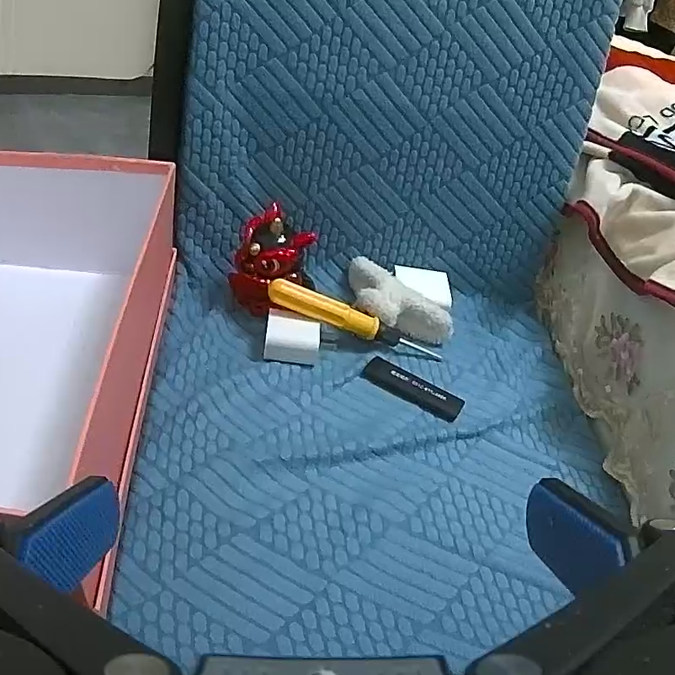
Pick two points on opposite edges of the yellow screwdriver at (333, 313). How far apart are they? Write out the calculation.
True size ~ 16.5 cm
Endpoints: (268, 287), (442, 357)
Size in the image = sqrt((442 - 268)**2 + (357 - 287)**2) = 188 px
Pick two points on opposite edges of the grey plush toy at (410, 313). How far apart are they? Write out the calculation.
True size ~ 11.2 cm
Endpoints: (346, 273), (449, 337)
Size in the image = sqrt((449 - 346)**2 + (337 - 273)**2) = 121 px
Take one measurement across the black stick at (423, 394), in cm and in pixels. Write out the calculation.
True size ~ 8.7 cm
Endpoints: (366, 365), (460, 414)
Size in the image = sqrt((460 - 366)**2 + (414 - 365)**2) = 106 px
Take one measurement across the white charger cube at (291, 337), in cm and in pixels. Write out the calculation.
True size ~ 4.4 cm
Endpoints: (265, 334), (320, 341)
Size in the image = sqrt((320 - 265)**2 + (341 - 334)**2) = 55 px
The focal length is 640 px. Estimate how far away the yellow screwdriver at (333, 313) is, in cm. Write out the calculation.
Distance = focal length * true size / size in the image = 640 * 16.5 / 188 = 56.2 cm
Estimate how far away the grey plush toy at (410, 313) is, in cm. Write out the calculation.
Distance = focal length * true size / size in the image = 640 * 11.2 / 121 = 59.2 cm
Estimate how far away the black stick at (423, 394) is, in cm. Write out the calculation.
Distance = focal length * true size / size in the image = 640 * 8.7 / 106 = 52.5 cm
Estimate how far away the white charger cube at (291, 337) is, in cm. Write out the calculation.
Distance = focal length * true size / size in the image = 640 * 4.4 / 55 = 51.2 cm
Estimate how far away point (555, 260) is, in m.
0.604
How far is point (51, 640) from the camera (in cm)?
6.4
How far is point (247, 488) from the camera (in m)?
0.419
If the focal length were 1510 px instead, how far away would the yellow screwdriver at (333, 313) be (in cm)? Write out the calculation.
Distance = focal length * true size / size in the image = 1510 * 16.5 / 188 = 132.5 cm
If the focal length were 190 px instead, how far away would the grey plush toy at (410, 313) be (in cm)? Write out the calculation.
Distance = focal length * true size / size in the image = 190 * 11.2 / 121 = 17.6 cm
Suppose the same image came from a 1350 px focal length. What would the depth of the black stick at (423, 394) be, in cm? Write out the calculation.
Distance = focal length * true size / size in the image = 1350 * 8.7 / 106 = 110.8 cm
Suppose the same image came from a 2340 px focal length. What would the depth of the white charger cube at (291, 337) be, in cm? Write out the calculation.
Distance = focal length * true size / size in the image = 2340 * 4.4 / 55 = 187.2 cm
